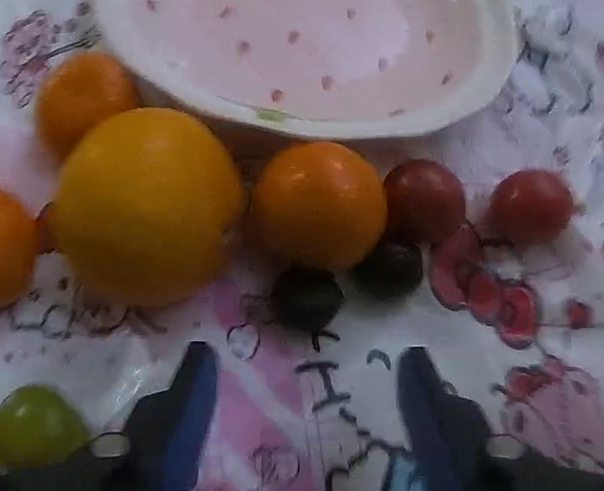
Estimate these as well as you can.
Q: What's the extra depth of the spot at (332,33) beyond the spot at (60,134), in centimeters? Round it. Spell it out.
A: Six centimetres
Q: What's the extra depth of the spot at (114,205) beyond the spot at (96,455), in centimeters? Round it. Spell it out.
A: Four centimetres
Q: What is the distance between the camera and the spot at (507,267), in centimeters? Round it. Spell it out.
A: Seventeen centimetres
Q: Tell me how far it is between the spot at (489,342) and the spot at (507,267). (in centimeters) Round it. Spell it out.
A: Three centimetres
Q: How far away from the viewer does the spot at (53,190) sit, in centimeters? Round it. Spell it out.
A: Sixteen centimetres
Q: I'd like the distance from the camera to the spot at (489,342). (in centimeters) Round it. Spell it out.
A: Sixteen centimetres
